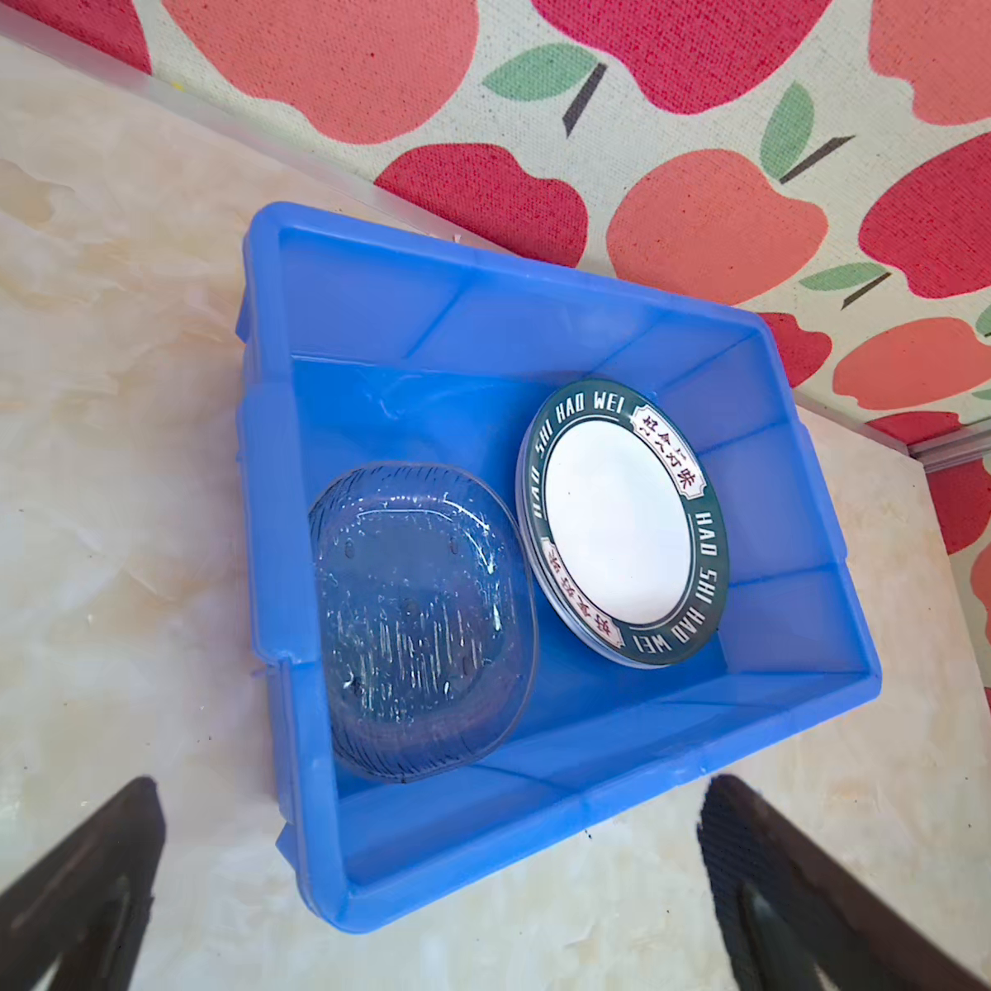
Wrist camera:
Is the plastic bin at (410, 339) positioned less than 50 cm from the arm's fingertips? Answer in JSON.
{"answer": true}
